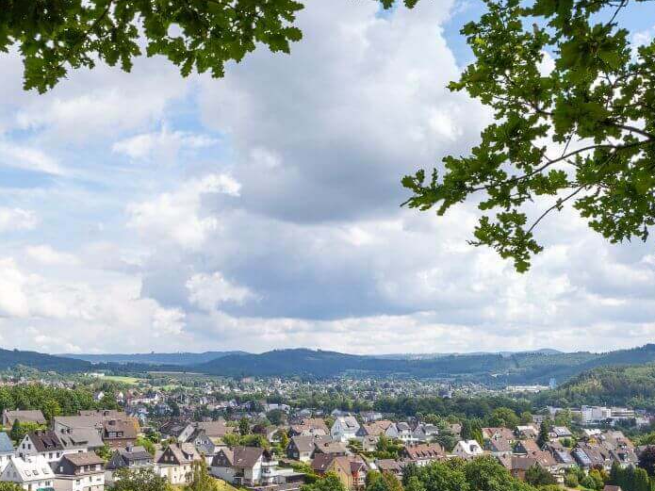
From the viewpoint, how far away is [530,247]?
658 centimetres

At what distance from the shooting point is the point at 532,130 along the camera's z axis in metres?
5.96

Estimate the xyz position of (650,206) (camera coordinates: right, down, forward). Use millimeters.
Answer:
(3076, -368, 6712)

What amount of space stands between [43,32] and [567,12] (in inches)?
125

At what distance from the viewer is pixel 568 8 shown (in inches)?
146

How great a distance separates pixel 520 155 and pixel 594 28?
181 centimetres

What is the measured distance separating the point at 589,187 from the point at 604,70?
1.08 meters

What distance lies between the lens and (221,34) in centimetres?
472

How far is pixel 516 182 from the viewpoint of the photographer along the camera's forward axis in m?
6.20

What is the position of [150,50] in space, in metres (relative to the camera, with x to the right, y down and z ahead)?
(-1.39, -1.51, 4.92)

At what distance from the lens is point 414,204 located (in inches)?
233

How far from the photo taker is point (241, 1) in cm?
463

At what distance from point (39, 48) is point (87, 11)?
44 cm

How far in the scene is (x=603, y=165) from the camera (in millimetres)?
5928

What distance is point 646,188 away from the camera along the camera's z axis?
19.3ft

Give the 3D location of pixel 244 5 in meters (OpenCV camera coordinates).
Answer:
(-0.62, -1.72, 4.64)
